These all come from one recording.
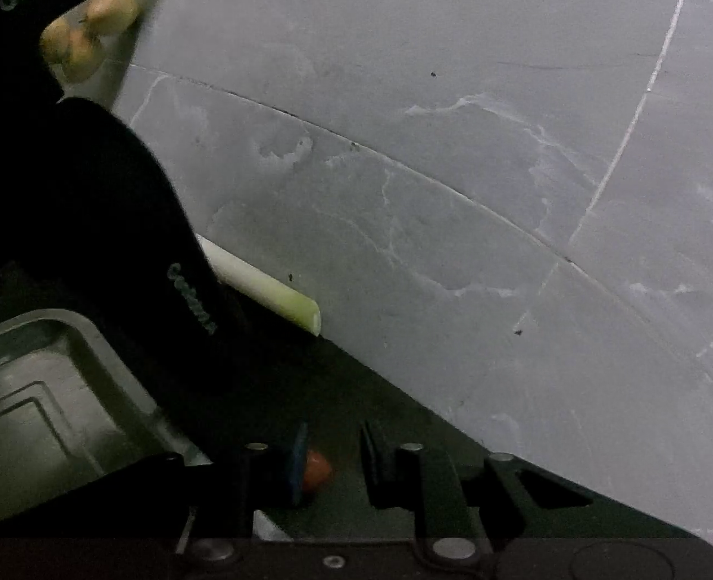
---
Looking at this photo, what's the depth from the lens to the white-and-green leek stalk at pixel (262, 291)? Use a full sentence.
The distance between the lens and the white-and-green leek stalk at pixel (262, 291) is 307 millimetres.

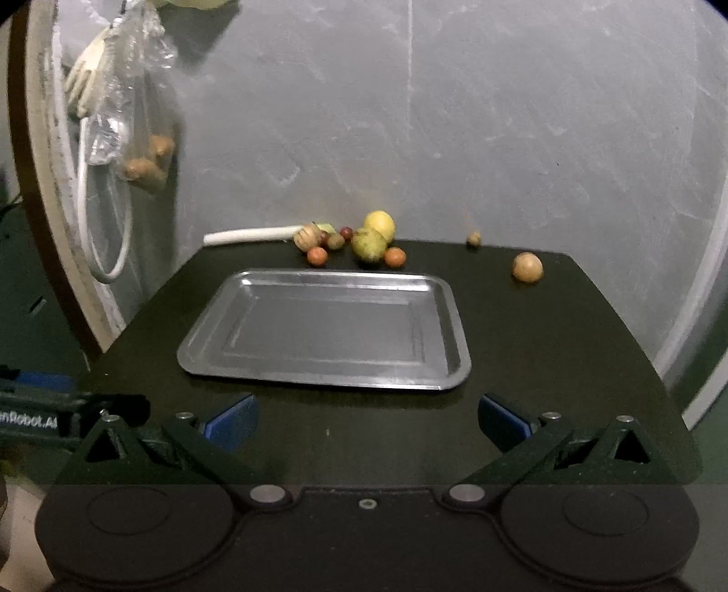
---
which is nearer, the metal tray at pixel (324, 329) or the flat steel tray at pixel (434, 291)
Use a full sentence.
Of the metal tray at pixel (324, 329) and the flat steel tray at pixel (434, 291), nearest the camera position is the metal tray.

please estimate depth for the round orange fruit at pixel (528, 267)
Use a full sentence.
From the look of it, the round orange fruit at pixel (528, 267) is 451 millimetres from the camera.

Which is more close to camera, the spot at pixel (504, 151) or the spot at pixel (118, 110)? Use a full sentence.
In the depth comparison of the spot at pixel (504, 151) and the spot at pixel (118, 110), the closer one is the spot at pixel (118, 110).

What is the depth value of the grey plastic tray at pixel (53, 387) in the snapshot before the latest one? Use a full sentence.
The picture puts the grey plastic tray at pixel (53, 387) in the snapshot before the latest one at a depth of 174 millimetres.

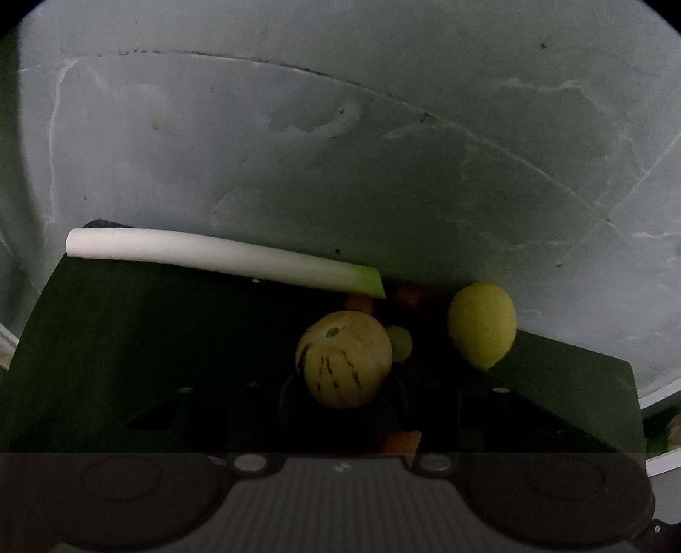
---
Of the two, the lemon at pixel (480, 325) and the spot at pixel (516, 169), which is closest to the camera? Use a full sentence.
Comparing the lemon at pixel (480, 325) and the spot at pixel (516, 169), the smaller distance from the camera belongs to the spot at pixel (516, 169).

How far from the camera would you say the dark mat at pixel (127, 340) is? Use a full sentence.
The depth of the dark mat at pixel (127, 340) is 161 millimetres.

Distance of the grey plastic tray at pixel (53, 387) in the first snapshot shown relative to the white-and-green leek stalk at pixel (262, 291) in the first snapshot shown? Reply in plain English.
Straight-line distance, the white-and-green leek stalk at pixel (262, 291) in the first snapshot shown to the grey plastic tray at pixel (53, 387) in the first snapshot shown: 169 millimetres.

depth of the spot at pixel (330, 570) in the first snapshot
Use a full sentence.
In camera coordinates, the spot at pixel (330, 570) in the first snapshot has a depth of 47 millimetres.

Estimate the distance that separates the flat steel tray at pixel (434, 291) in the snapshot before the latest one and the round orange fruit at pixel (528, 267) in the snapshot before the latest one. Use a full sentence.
The actual distance between the flat steel tray at pixel (434, 291) in the snapshot before the latest one and the round orange fruit at pixel (528, 267) in the snapshot before the latest one is close to 152 millimetres.

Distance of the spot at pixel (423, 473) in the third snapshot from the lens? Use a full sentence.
From where the picture was taken, the spot at pixel (423, 473) in the third snapshot is about 56 millimetres away.

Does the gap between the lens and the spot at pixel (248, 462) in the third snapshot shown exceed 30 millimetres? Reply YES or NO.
YES.

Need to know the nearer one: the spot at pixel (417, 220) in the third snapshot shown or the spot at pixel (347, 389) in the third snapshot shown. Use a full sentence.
Of the spot at pixel (417, 220) in the third snapshot shown and the spot at pixel (347, 389) in the third snapshot shown, the shallower in depth is the spot at pixel (347, 389) in the third snapshot shown.

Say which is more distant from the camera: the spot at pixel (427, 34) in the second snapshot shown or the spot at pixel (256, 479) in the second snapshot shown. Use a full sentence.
Between the spot at pixel (427, 34) in the second snapshot shown and the spot at pixel (256, 479) in the second snapshot shown, the object deeper in the scene is the spot at pixel (427, 34) in the second snapshot shown.

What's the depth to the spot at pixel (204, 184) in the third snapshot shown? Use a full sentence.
The distance from the camera to the spot at pixel (204, 184) in the third snapshot shown is 174 millimetres.

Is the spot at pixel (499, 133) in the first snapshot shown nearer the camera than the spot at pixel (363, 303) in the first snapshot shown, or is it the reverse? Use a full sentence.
When the spot at pixel (499, 133) in the first snapshot shown and the spot at pixel (363, 303) in the first snapshot shown are compared by distance to the camera, the closer is the spot at pixel (499, 133) in the first snapshot shown.

